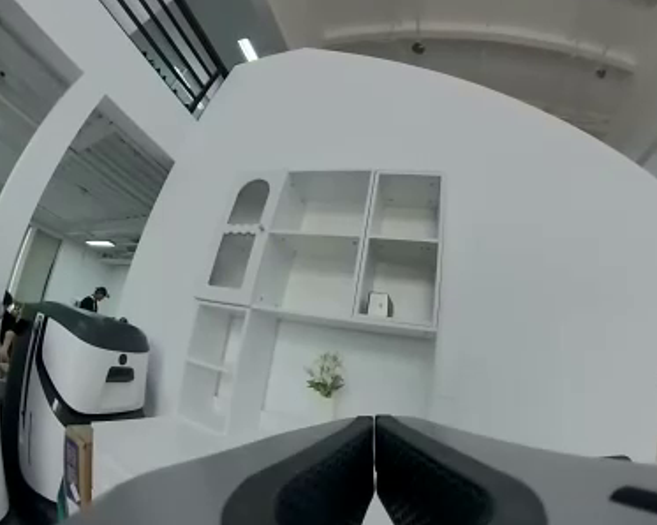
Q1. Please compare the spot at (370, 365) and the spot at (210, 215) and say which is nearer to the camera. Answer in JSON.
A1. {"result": "spot at (370, 365)"}

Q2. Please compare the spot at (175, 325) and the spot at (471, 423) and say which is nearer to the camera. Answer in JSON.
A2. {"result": "spot at (471, 423)"}

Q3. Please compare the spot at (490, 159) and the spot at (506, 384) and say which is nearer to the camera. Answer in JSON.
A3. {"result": "spot at (506, 384)"}

